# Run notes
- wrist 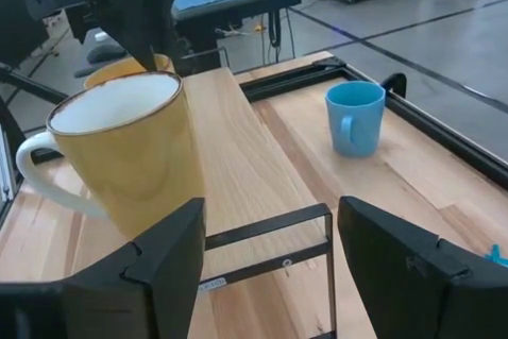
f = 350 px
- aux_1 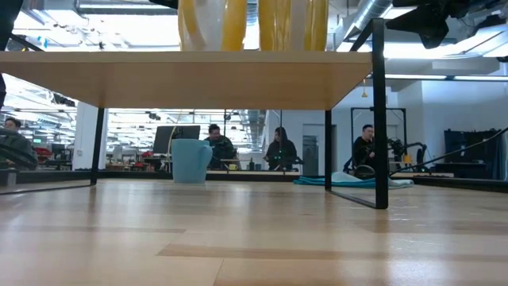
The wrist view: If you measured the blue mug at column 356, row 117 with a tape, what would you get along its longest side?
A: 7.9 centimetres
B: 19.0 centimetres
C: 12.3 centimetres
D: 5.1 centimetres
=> C: 12.3 centimetres
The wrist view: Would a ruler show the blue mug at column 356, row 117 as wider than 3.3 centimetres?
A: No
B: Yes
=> B: Yes
